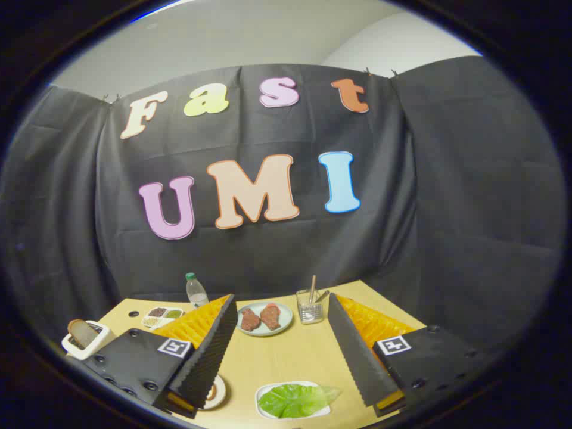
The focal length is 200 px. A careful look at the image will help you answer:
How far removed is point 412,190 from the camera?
0.84 metres

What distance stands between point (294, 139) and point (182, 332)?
0.90 m

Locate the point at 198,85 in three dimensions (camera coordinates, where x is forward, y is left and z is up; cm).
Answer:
(76.5, 47.9, 82.4)

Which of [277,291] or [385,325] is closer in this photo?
[385,325]

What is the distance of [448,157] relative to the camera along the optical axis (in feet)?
2.04

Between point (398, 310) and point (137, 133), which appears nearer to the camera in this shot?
point (398, 310)

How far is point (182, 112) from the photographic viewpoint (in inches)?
29.81

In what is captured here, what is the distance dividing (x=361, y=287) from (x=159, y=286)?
0.97 m

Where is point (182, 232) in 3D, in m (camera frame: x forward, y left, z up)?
(0.775, 0.459, -0.085)

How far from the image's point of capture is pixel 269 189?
824mm

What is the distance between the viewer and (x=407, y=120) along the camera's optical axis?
2.613 feet

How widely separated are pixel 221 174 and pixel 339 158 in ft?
1.77

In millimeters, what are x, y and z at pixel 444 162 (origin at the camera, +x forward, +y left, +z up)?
(651, -726, 287)

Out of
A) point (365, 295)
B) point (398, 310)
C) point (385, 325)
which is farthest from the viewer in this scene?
point (365, 295)

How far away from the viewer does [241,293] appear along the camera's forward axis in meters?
0.82

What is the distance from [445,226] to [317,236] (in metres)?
0.63

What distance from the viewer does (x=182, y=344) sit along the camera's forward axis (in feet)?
0.20

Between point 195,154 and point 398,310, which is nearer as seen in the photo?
point 398,310

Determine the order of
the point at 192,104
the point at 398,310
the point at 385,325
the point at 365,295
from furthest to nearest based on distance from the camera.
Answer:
the point at 192,104, the point at 365,295, the point at 398,310, the point at 385,325

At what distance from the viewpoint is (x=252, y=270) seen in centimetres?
82.7

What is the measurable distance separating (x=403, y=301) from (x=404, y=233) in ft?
1.52

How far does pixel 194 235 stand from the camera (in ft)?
2.58

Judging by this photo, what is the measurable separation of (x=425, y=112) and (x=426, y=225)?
0.68 m
